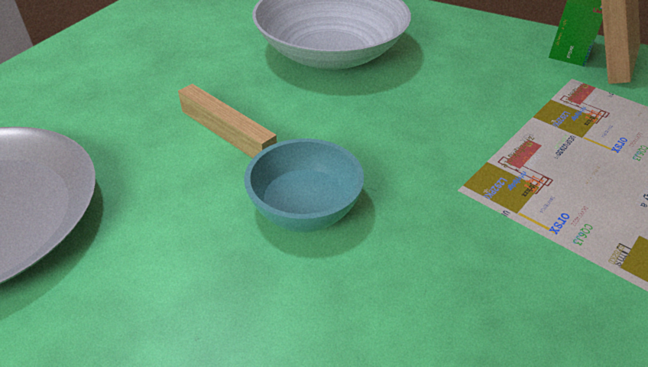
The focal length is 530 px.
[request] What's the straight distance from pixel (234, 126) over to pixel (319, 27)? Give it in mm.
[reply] About 212 millimeters
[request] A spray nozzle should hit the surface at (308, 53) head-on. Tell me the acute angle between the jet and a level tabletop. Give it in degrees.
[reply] About 28°
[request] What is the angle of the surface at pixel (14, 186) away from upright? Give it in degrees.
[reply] About 90°
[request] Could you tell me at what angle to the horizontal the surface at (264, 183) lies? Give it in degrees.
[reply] About 60°
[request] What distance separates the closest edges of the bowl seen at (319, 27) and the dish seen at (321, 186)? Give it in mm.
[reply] About 106 millimeters
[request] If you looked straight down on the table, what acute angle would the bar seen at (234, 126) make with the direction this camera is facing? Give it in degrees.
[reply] About 48°
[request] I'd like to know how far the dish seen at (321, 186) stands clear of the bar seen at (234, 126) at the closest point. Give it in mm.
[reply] About 12 millimeters
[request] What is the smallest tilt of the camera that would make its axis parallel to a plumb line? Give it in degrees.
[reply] About 47°
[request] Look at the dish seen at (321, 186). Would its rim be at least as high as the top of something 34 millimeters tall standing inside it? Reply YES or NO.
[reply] NO
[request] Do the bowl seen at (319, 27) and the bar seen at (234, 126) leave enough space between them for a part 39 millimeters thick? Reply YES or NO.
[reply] YES
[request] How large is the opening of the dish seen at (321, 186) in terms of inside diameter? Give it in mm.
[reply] About 74 millimeters
